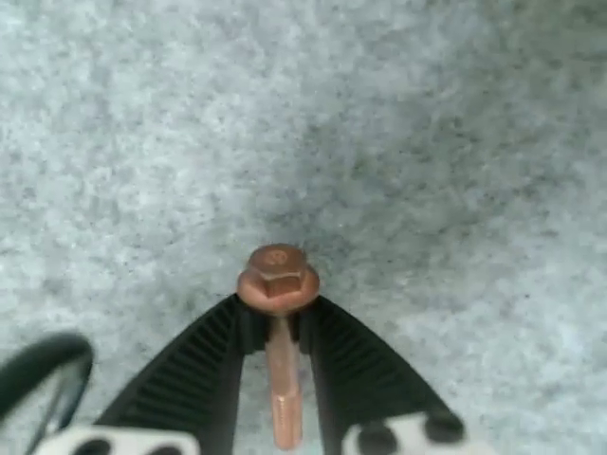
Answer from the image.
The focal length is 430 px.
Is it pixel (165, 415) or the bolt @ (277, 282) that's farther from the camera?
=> The bolt @ (277, 282)
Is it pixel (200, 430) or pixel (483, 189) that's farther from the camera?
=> Pixel (483, 189)
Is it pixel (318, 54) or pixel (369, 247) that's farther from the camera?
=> Pixel (369, 247)
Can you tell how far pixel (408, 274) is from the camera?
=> Approximately 140 mm
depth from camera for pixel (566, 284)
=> Approximately 142 mm
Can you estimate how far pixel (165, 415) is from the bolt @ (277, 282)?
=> Approximately 40 mm
